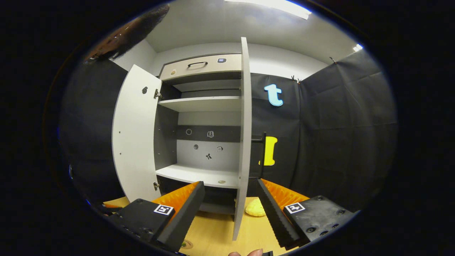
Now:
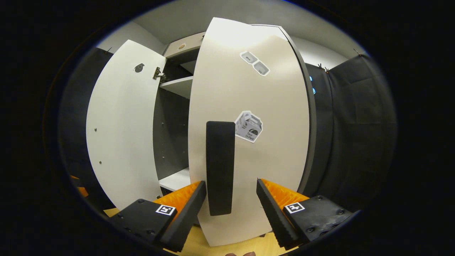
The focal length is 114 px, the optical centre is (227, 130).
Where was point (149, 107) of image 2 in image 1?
[151, 118]
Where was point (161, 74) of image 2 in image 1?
[159, 94]
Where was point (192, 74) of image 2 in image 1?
[181, 92]
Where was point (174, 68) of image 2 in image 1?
[168, 88]
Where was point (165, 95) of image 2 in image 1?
[160, 109]
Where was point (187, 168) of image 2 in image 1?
[176, 163]
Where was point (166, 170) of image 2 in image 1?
[161, 164]
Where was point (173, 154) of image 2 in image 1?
[166, 153]
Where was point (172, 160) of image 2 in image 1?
[165, 156]
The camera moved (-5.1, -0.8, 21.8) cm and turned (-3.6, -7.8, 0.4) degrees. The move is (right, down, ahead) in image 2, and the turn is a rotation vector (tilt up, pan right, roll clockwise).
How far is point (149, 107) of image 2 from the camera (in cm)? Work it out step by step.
Same point in image 1: (151, 118)
Lens distortion: too large to triangulate
Depth by eye ≈ 32.6 cm
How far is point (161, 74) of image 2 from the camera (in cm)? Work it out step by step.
Same point in image 1: (159, 94)
Lens distortion: too large to triangulate
Depth by eye ≈ 34.1 cm
